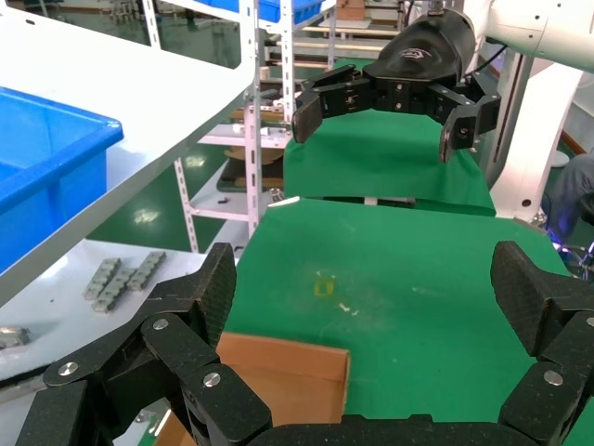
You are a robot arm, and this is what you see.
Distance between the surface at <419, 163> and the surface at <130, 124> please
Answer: My estimate is 105.3 cm.
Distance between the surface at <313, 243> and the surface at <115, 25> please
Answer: My estimate is 440.6 cm.
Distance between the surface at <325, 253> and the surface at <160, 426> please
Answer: My estimate is 39.1 cm.
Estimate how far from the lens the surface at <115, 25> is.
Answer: Its depth is about 423.7 cm.
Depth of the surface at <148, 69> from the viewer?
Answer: Close to 60.5 cm.
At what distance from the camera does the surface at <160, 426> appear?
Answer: That's 49.2 cm.
